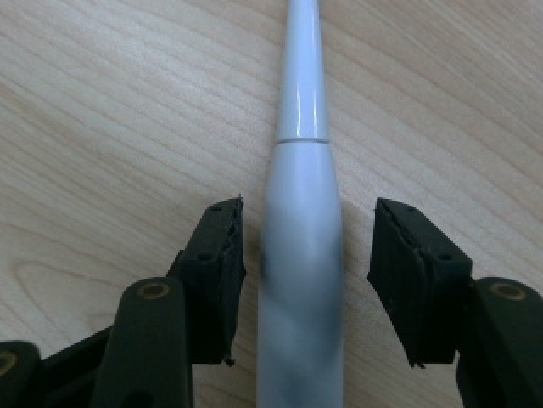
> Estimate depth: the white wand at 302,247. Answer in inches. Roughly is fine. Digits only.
3
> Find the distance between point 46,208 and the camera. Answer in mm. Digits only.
116
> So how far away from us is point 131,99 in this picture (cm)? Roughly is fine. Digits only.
12
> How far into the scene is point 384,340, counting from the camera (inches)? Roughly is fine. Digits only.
5
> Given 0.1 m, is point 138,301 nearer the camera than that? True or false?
true
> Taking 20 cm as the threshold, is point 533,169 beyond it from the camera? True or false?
false
